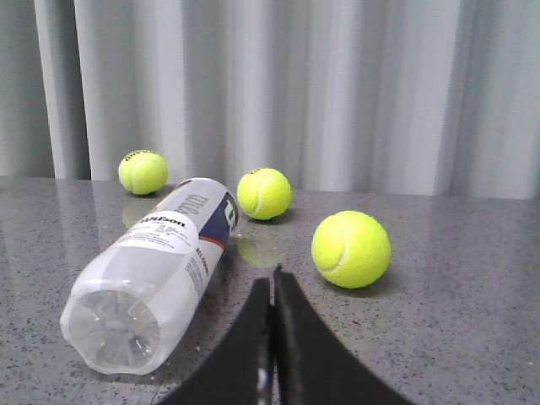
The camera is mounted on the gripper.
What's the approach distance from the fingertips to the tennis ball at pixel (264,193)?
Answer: 36.1cm.
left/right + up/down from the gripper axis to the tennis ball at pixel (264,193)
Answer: Left: 0.6cm / down: 10.1cm.
